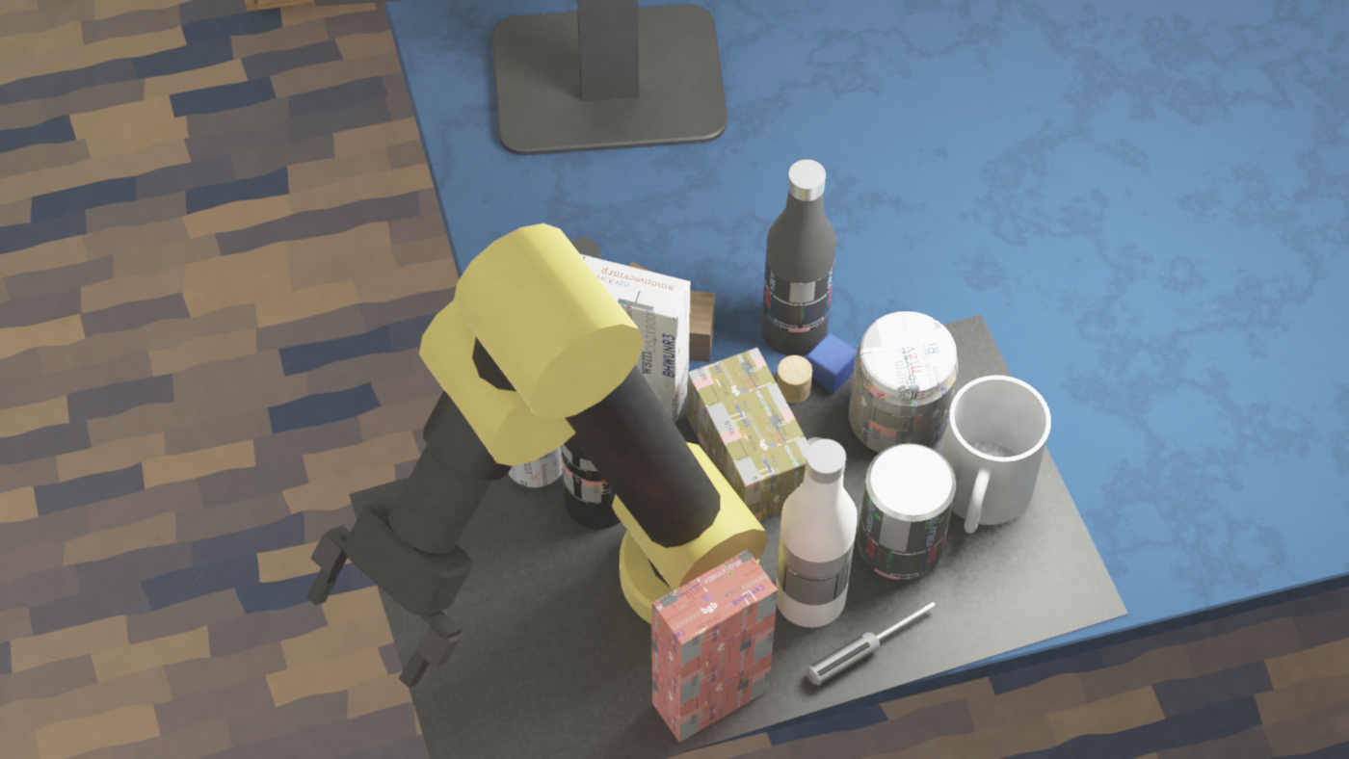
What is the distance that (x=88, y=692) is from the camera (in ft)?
9.218

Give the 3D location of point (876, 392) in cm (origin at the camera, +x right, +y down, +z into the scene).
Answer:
(17.1, 1.1, 205.7)

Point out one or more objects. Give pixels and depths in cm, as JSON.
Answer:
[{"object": "jar", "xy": [903, 381], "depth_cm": 204.2}, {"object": "cube", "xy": [832, 362], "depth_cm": 214.4}]

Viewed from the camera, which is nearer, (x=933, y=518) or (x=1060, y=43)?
(x=933, y=518)

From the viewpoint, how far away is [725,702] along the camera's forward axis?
77.67 inches

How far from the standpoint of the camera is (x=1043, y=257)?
2248mm

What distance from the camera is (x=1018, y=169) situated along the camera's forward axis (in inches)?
90.71

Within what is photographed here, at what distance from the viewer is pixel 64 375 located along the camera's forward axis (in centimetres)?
304.4

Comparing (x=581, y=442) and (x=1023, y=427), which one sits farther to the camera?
(x=1023, y=427)

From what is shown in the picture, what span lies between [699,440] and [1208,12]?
71.4 cm

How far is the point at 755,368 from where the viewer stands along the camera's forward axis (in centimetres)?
209.2

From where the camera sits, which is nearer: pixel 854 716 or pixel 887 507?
pixel 887 507

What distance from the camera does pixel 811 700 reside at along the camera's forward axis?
6.573ft

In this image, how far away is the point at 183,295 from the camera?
311.1 centimetres

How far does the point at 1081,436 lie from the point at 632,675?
18.06 inches

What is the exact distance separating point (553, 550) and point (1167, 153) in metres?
0.719

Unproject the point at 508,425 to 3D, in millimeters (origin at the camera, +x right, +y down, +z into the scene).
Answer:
(-114, 31, 1662)

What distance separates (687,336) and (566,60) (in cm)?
40.5
